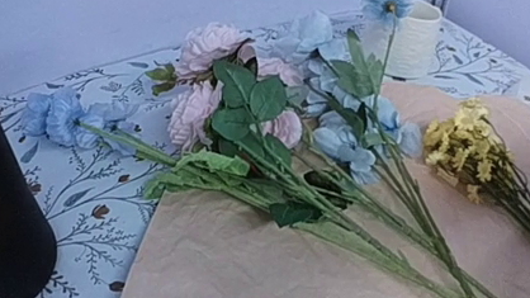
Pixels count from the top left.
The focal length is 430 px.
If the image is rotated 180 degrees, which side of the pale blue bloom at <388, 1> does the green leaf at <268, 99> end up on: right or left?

right

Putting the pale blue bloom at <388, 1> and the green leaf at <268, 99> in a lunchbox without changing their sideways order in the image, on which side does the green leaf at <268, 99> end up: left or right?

left

